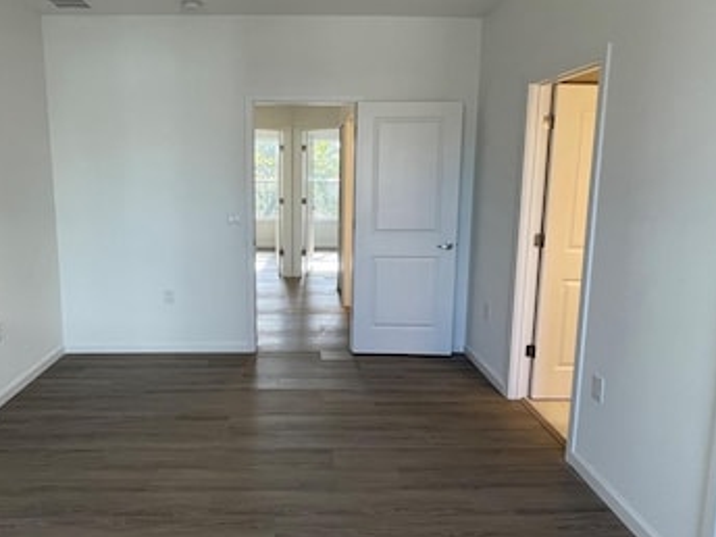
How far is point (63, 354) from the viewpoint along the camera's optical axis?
14.2ft

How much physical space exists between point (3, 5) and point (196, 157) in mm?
1551

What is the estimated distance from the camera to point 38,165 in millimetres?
3845

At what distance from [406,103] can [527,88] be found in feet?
3.38

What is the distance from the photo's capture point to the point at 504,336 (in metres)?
3.86

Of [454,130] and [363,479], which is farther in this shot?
[454,130]

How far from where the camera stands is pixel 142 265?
14.2ft

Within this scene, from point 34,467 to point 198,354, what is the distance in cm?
178

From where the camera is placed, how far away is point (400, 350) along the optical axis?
4599 millimetres

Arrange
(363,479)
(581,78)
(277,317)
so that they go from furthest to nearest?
(277,317) > (581,78) > (363,479)

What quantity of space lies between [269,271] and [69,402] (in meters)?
4.89

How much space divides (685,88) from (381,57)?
2493 millimetres

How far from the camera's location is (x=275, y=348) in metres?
4.69

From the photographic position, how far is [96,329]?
439cm

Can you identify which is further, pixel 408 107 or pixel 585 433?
pixel 408 107

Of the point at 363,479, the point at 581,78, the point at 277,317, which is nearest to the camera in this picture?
the point at 363,479

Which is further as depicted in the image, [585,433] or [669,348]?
[585,433]

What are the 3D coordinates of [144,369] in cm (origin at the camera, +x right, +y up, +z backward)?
(-160, -75, -410)

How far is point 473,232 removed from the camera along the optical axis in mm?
4452

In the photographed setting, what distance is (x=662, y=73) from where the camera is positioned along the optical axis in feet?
7.34

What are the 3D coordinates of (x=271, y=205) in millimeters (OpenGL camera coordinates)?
(-1544, 1118, -9764)

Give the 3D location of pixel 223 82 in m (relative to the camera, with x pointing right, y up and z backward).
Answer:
(-1.01, 1.39, -4.11)

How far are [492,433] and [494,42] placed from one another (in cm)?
261
